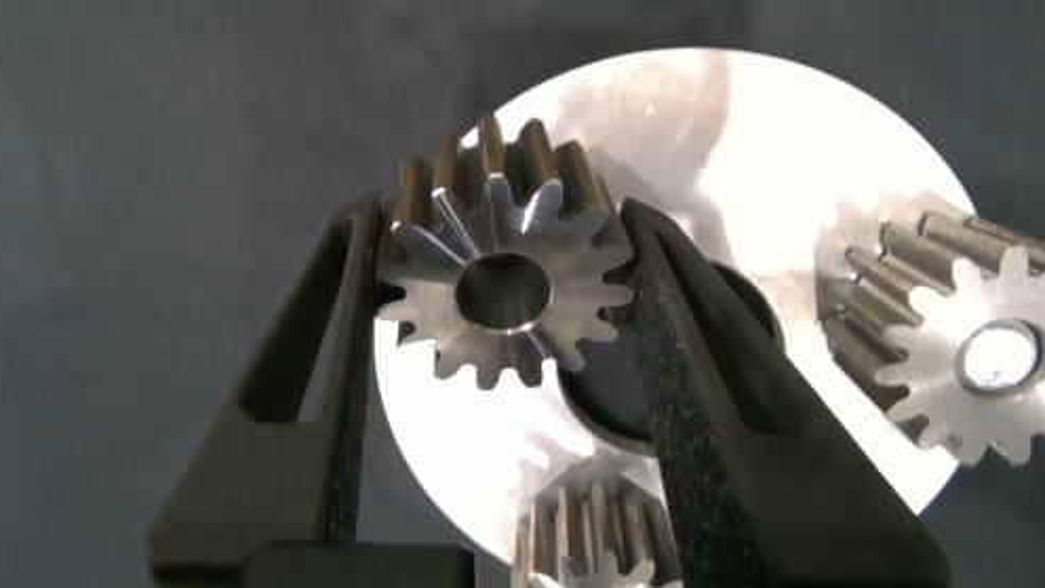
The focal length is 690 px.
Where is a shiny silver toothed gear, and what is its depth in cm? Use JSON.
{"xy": [968, 279], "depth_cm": 11.5}
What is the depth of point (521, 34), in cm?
15.0
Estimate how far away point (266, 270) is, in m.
0.17
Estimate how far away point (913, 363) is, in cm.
12.0
